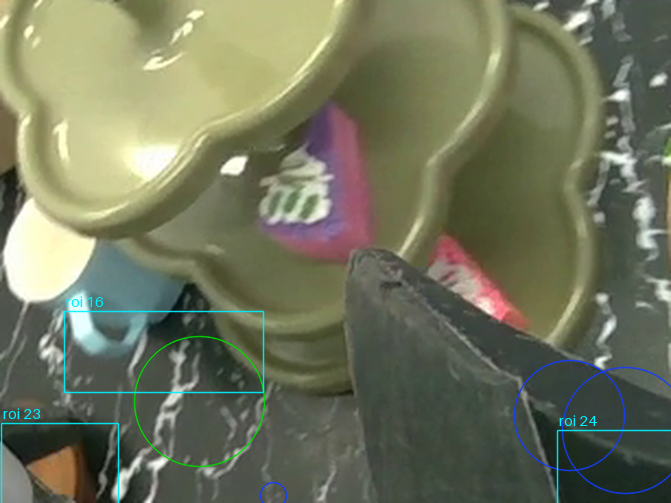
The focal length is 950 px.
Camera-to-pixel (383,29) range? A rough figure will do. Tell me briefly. 50 cm.
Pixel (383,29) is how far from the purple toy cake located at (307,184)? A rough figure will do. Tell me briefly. That's roughly 11 cm.
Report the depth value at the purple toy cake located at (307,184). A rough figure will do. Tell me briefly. The camera is 45 cm from the purple toy cake located at (307,184).
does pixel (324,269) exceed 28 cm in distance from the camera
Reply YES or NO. YES
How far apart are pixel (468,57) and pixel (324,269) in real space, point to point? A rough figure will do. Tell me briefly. My estimate is 12 cm.
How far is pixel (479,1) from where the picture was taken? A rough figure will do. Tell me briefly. Its depth is about 47 cm.
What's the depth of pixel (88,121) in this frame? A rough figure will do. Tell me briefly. Pixel (88,121) sits about 42 cm away.
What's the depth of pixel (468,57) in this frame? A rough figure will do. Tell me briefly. Looks like 47 cm.
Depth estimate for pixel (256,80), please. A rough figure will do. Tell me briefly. Approximately 38 cm.
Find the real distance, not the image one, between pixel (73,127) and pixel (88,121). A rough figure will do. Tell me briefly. Straight line: 1 cm.
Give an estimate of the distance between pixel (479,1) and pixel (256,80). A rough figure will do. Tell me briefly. Somewhere around 14 cm.
